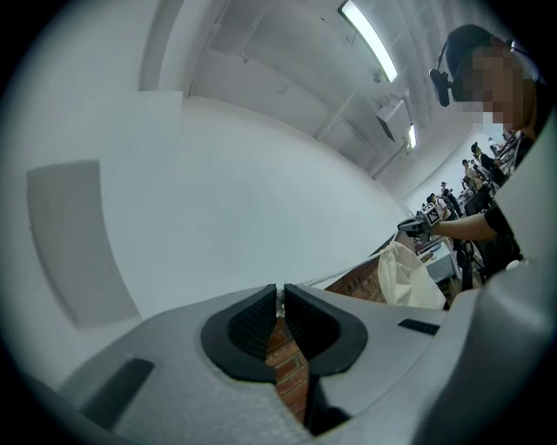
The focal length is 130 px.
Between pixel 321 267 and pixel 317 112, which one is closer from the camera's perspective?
pixel 321 267

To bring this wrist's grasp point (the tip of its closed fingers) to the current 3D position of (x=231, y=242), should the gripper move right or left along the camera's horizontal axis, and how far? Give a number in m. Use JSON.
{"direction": "left", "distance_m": 0.121}

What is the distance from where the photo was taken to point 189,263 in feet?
0.783

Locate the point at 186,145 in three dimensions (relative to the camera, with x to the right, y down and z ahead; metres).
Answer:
(-0.356, -0.297, 0.414)

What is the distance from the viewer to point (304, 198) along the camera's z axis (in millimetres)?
591

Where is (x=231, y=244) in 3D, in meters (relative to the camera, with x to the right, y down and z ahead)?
(-0.112, 0.059, 0.313)

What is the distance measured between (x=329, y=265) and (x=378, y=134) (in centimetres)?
284.3

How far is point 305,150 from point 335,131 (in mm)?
1130

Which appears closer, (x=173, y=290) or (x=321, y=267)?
(x=173, y=290)

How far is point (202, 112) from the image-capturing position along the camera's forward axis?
24.98 inches

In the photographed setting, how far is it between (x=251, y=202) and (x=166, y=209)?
0.244 m

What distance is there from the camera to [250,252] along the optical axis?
326 mm

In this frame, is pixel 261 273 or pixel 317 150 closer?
pixel 261 273

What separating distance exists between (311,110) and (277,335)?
2110 mm

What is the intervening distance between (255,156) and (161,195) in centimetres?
44.7

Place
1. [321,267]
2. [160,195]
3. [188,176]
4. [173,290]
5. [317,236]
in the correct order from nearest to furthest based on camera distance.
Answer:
[173,290]
[160,195]
[188,176]
[321,267]
[317,236]

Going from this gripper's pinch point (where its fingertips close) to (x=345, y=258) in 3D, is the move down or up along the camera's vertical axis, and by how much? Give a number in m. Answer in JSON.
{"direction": "down", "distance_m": 0.106}

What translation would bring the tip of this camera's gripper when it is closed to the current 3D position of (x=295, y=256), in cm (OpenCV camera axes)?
(4.6, 5.6, 27.8)

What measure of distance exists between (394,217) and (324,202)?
1740 millimetres

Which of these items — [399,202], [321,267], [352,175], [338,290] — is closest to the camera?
[321,267]

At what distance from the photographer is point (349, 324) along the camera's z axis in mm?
52

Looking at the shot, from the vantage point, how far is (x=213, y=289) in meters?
0.237

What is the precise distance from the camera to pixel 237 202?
39.2 cm

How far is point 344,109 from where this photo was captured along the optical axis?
1376 mm

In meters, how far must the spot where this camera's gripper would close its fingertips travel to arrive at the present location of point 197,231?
0.265

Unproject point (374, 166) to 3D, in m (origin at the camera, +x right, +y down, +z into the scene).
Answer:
(2.289, -1.288, 2.558)

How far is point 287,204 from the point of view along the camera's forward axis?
0.508m
